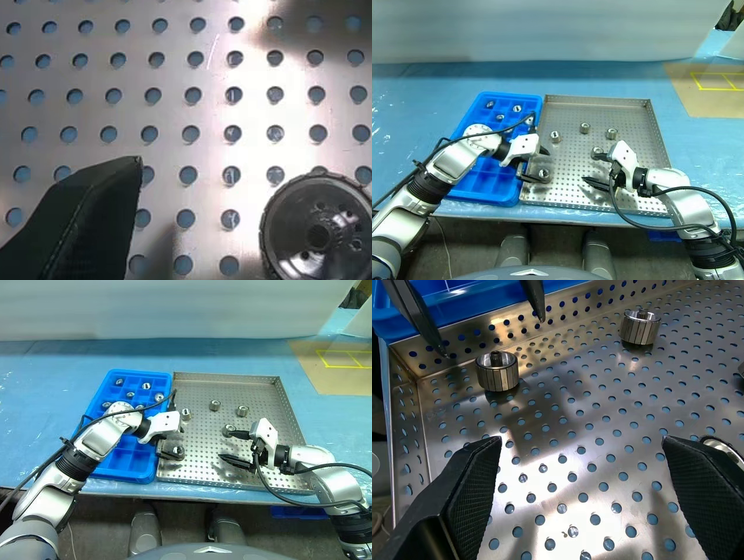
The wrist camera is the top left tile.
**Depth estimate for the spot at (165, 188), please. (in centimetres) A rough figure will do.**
It's 16 centimetres away.

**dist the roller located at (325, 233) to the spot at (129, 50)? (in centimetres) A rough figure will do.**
About 10 centimetres, straight-line.

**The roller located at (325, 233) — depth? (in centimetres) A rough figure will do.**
Around 13 centimetres.

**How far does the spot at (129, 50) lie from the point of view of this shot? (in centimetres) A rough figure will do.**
It's about 18 centimetres away.

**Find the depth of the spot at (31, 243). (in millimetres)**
70 millimetres or so.

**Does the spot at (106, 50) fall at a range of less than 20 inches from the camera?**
Yes

